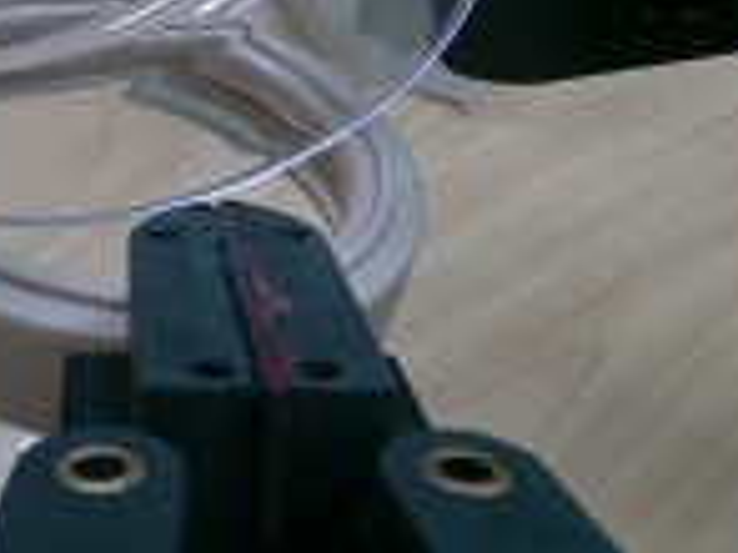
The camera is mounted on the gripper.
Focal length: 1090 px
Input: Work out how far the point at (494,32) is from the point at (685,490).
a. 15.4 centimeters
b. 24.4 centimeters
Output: a
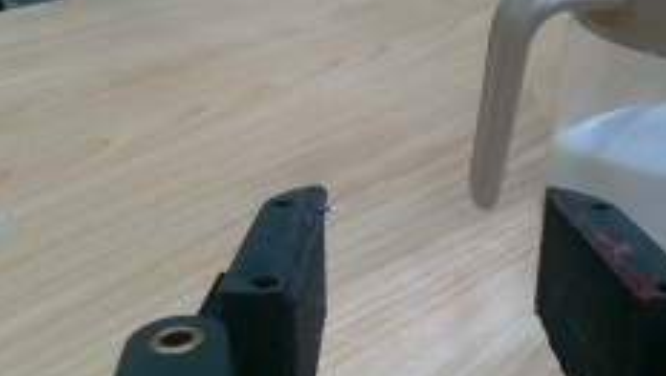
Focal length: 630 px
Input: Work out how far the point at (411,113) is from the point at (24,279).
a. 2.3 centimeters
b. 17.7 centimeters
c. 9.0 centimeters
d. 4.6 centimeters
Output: b
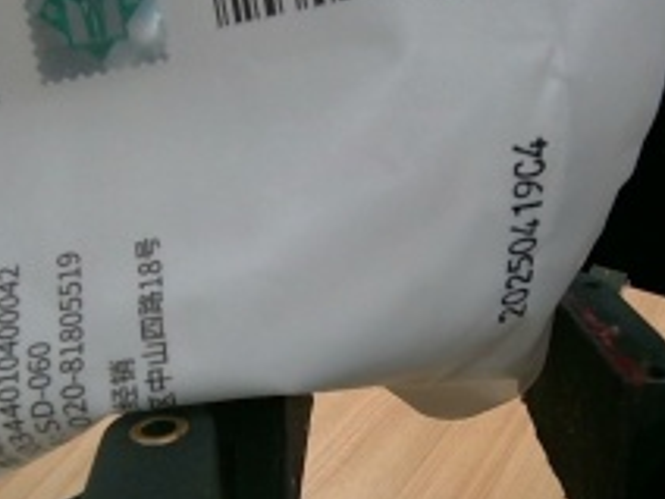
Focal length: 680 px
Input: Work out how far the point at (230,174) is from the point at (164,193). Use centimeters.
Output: 0.7 centimeters.
